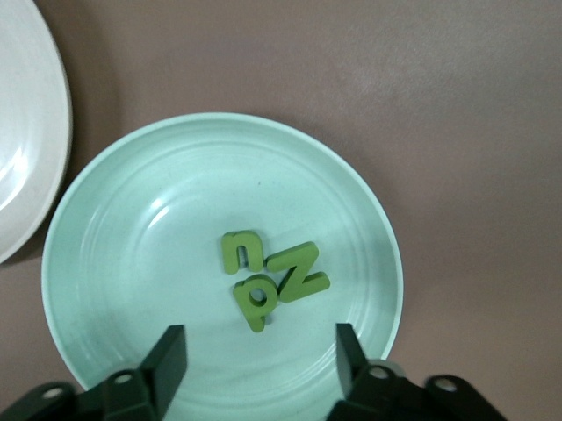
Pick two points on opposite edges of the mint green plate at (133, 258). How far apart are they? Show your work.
True size: about 19.5 cm
Opposite edges: (43, 267), (400, 267)
Size in pixels = 400 - 43 = 357 px
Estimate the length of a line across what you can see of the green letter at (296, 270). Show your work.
True size: about 3.0 cm
Opposite edges: (289, 249), (306, 295)
Size in pixels = sqrt((306 - 289)^2 + (295 - 249)^2) = 49 px
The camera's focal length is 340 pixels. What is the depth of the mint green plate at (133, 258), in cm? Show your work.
Distance = focal length * true size / size in pixels = 340 * 19.5 / 357 = 18.6 cm
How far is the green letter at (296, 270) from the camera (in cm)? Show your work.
Distance = focal length * true size / size in pixels = 340 * 3.0 / 49 = 20.8 cm
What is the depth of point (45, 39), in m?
0.169
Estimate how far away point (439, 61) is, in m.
0.191
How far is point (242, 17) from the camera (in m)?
0.187
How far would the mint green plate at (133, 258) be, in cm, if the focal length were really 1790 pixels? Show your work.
Distance = focal length * true size / size in pixels = 1790 * 19.5 / 357 = 97.8 cm
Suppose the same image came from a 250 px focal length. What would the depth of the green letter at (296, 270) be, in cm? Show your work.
Distance = focal length * true size / size in pixels = 250 * 3.0 / 49 = 15.3 cm
